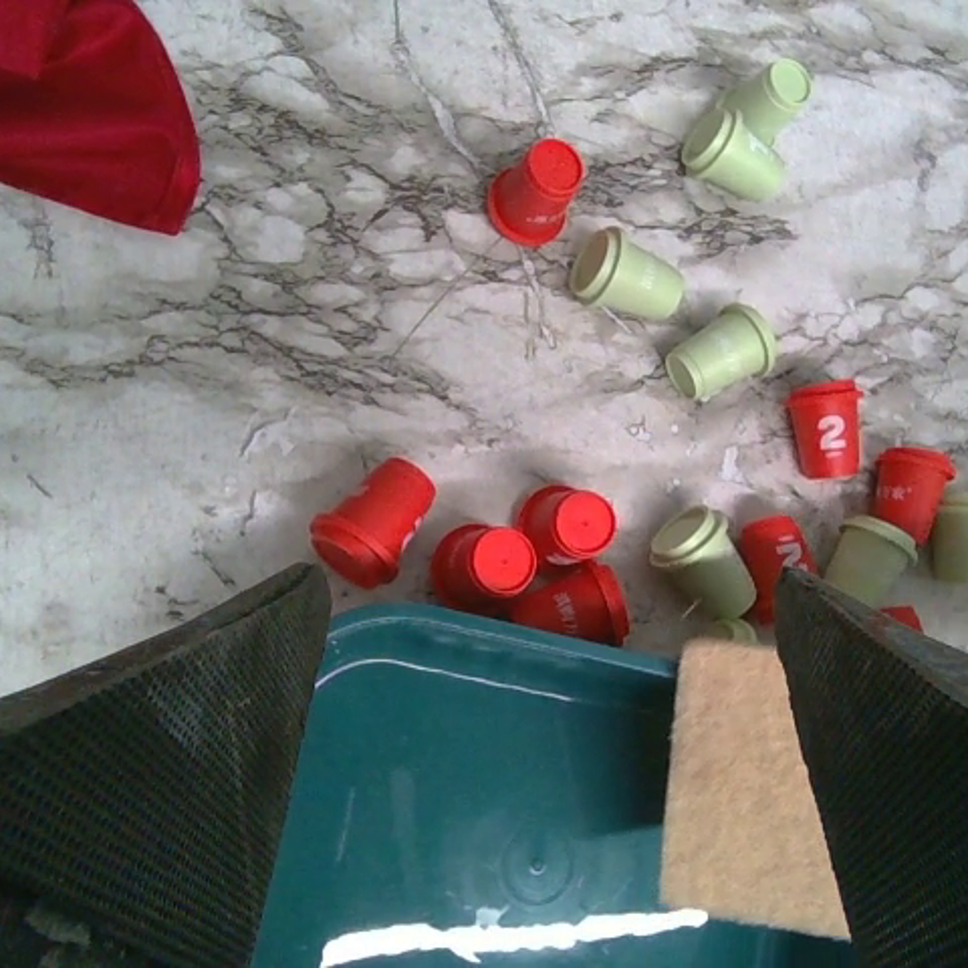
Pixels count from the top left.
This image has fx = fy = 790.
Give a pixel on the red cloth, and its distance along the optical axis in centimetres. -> (53, 99), 28.5 centimeters
